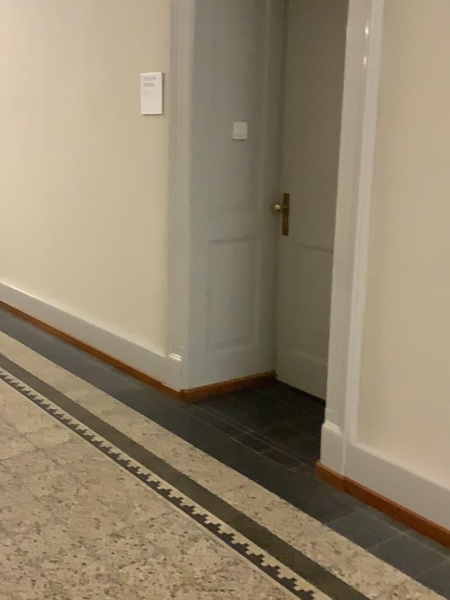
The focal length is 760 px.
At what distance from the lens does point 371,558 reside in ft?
8.96

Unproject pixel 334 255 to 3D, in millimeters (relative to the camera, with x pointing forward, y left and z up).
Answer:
(3147, -447, 182)

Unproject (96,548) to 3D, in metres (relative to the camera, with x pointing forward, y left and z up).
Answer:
(2.74, 0.46, -0.88)

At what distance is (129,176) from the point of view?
171 inches

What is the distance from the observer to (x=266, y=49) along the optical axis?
4.03m

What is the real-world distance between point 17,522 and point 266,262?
6.65 ft

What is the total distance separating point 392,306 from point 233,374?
1520 mm

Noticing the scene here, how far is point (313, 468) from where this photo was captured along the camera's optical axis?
339 centimetres

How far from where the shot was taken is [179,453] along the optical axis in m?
3.49

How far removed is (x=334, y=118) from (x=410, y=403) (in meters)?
1.65

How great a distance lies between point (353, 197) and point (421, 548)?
4.28ft

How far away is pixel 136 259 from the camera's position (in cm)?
438

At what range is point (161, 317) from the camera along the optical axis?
4165 millimetres

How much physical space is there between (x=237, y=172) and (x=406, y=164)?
4.59ft

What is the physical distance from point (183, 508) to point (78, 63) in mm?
2882

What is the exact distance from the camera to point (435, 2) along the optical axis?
263cm

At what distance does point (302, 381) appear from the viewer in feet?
14.3

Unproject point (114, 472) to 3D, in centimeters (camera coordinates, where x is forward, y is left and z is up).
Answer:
(331, 47, -74)
